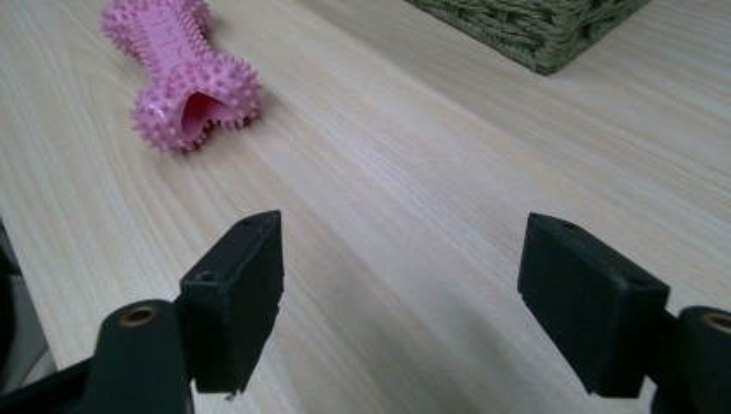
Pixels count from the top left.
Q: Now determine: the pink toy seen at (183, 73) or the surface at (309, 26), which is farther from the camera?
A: surface at (309, 26)
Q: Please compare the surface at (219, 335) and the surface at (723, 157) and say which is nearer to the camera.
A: surface at (219, 335)
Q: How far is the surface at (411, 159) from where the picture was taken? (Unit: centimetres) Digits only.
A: 16.4
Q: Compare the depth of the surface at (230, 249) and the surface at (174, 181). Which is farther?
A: surface at (174, 181)
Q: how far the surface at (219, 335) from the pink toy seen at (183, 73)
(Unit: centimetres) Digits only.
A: 14.3
